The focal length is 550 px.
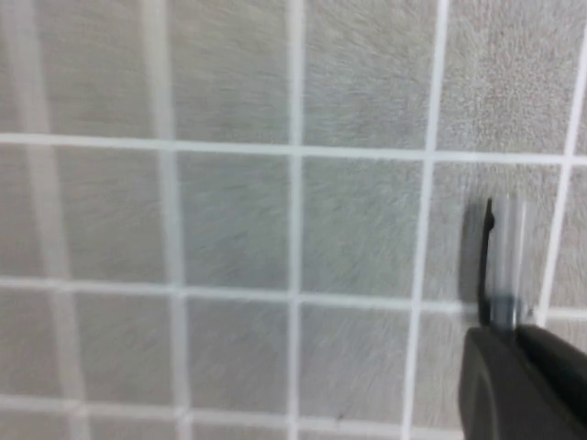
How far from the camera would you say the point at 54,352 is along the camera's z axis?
8.65 inches

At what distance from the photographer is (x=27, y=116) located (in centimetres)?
20.1

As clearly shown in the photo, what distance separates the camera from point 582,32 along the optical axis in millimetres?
182

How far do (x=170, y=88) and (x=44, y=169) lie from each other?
5.6 cm

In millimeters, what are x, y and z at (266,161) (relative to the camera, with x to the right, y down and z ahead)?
(-8, -24, 199)

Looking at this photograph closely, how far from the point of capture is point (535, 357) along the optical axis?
9.7 cm

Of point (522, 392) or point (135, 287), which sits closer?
point (522, 392)

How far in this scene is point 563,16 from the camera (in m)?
0.18

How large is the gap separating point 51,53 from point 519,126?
0.541ft

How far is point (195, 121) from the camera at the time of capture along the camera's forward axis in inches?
7.76

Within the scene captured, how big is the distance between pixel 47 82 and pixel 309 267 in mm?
115

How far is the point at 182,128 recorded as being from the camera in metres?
0.20

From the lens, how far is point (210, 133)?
198 mm

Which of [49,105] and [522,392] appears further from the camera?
[49,105]

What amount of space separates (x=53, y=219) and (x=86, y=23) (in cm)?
7.2

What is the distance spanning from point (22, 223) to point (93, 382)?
0.07 meters

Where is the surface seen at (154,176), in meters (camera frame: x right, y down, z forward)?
(-0.049, -0.019, 0.202)

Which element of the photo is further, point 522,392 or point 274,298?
point 274,298

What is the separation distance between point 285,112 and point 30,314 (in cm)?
12.6

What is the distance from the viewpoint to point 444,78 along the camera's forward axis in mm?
189

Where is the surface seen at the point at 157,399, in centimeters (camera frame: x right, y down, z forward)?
(-5.3, 6.8, 22.1)
